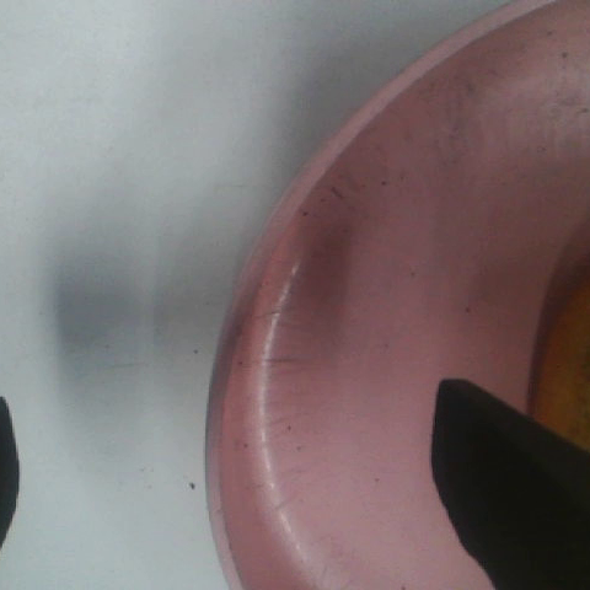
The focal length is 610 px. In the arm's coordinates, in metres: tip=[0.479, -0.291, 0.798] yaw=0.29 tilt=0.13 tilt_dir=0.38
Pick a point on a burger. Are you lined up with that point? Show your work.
Burger: pixel (584, 355)
Spot straight below the gripper: (187, 331)
Offset right in the image ≈ 0.096 m
Offset up in the image ≈ 0.000 m
Image right, in the arm's axes = (cos(yaw), sin(yaw)) = (cos(0.29), sin(0.29)) = (0.958, 0.286)
Image up, in the arm's axes = (-sin(yaw), cos(yaw)) = (-0.286, 0.958)
Move = offset right · image right + offset up · image up = 0.096 · (0.958, 0.286) + 0.000 · (-0.286, 0.958) = (0.092, 0.027) m
New position = tip + move = (0.479, -0.291) + (0.092, 0.027) = (0.571, -0.264) m
Length of the move = √(0.092² + 0.027²) = 0.096 m
Lined up (within 0.02 m)? 0.096 ≥ 0.02, so no
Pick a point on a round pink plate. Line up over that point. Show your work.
Round pink plate: pixel (371, 369)
Spot straight below the gripper: (187, 331)
Offset right in the image ≈ 0.047 m
Offset up in the image ≈ -0.009 m
Image right, in the arm's axes = (cos(yaw), sin(yaw)) = (cos(0.29), sin(0.29)) = (0.958, 0.286)
Image up, in the arm's axes = (-sin(yaw), cos(yaw)) = (-0.286, 0.958)
Move = offset right · image right + offset up · image up = 0.047 · (0.958, 0.286) + (-0.009) · (-0.286, 0.958) = (0.048, 0.005) m
New position = tip + move = (0.479, -0.291) + (0.048, 0.005) = (0.527, -0.286) m
Length of the move = √(0.048² + 0.005²) = 0.048 m
Lined up before the move (within 0.02 m)? 0.048 ≥ 0.02, so no
